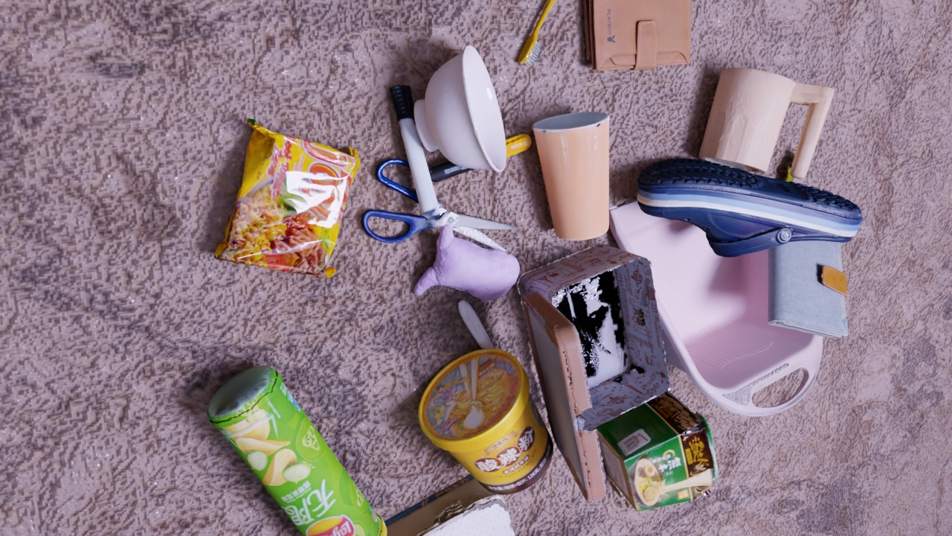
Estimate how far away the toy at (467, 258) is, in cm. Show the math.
Endpoints: (436, 243), (517, 279)
Real size ≈ 9.2 cm
Size in the image = √((517 - 436)² + (279 - 243)²) = 89 px
Focal length ≈ 680 px
Distance from the camera = focal length × real size / size in the image = 680 × 9.2 / 89 = 70.3 cm
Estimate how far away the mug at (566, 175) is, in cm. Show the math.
Endpoints: (570, 113), (582, 240)
Real size ≈ 13.4 cm
Size in the image = √((582 - 570)² + (240 - 113)²) = 128 px
Distance from the camera = focal length × real size / size in the image = 680 × 13.4 / 128 = 71.2 cm
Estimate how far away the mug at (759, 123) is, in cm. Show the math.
Endpoints: (710, 108), (819, 137)
Real size ≈ 13.0 cm
Size in the image = √((819 - 710)² + (137 - 108)²) = 113 px
Distance from the camera = focal length × real size / size in the image = 680 × 13.0 / 113 = 78.2 cm
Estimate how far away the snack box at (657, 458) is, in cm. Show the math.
Endpoints: (666, 392), (690, 501)
Real size ≈ 13.6 cm
Size in the image = √((690 - 666)² + (501 - 392)²) = 112 px
Distance from the camera = focal length × real size / size in the image = 680 × 13.6 / 112 = 82.6 cm
